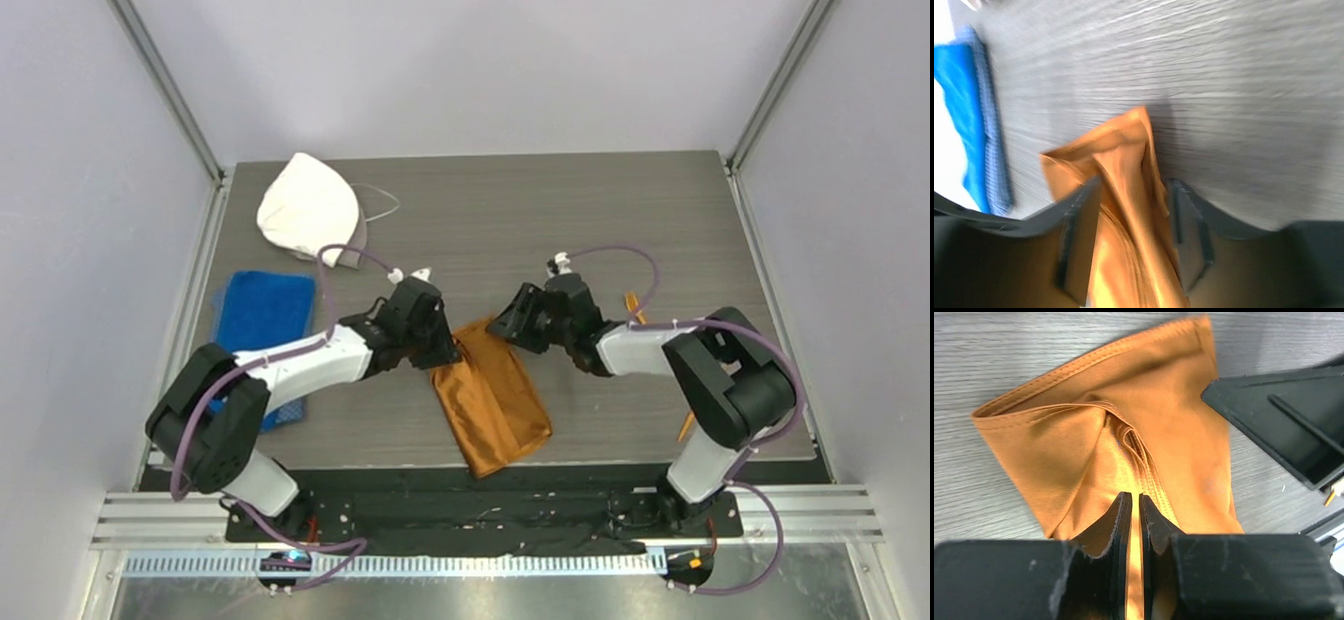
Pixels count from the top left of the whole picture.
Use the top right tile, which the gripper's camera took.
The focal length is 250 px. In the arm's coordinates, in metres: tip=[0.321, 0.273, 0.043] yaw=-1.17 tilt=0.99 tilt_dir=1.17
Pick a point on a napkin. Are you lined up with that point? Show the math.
Napkin: pixel (1126, 167)
Where the gripper would land if lowered vertically: (1155, 177)
Offset right in the image ≈ -0.016 m
Offset up in the image ≈ 0.007 m
Image right, in the arm's axes = (cos(yaw), sin(yaw)) = (cos(-1.17), sin(-1.17)) = (0.390, -0.921)
Image up, in the arm's axes = (-sin(yaw), cos(yaw)) = (0.921, 0.390)
Move = offset right × image right + offset up × image up = -0.016 × (0.390, -0.921) + 0.007 × (0.921, 0.390) = (0.000, 0.017) m
Goal = tip + move = (0.321, 0.273) + (0.000, 0.017) = (0.321, 0.290) m
Length of the move = √(0.000² + 0.017²) = 0.017 m
Lined up (within 0.02 m)? 0.017 < 0.02, so yes
